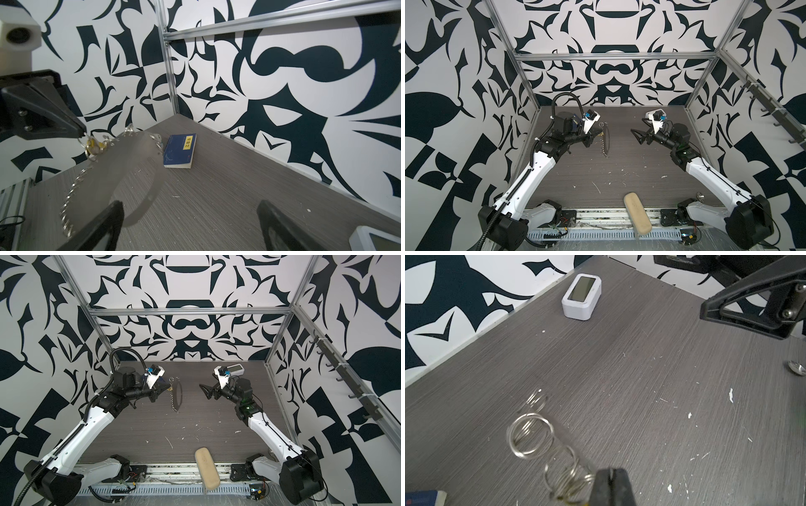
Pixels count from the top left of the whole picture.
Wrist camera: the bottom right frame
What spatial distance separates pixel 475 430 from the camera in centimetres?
42.9

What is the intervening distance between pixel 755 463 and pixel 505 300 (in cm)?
66.5

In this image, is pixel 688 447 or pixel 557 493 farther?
pixel 688 447

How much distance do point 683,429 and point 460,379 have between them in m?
0.47

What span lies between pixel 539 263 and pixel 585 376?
37.2cm

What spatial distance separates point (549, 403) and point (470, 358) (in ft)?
0.72

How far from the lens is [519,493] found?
1.240 feet

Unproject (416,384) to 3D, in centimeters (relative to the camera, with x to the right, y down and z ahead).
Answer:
(-38.6, 0.6, 47.3)

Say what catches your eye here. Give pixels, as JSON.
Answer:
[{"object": "keyring", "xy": [529, 434]}]

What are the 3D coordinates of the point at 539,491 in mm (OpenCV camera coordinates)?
(-104, 161, 380)

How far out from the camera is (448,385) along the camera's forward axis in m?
0.48

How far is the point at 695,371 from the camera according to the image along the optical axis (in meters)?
0.52

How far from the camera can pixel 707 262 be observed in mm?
246

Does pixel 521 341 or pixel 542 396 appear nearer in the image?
pixel 542 396

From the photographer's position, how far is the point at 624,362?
1.726 feet

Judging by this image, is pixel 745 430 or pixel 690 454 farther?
pixel 745 430

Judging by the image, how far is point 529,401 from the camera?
1.522 ft

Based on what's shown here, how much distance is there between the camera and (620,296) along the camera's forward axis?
2.159 ft
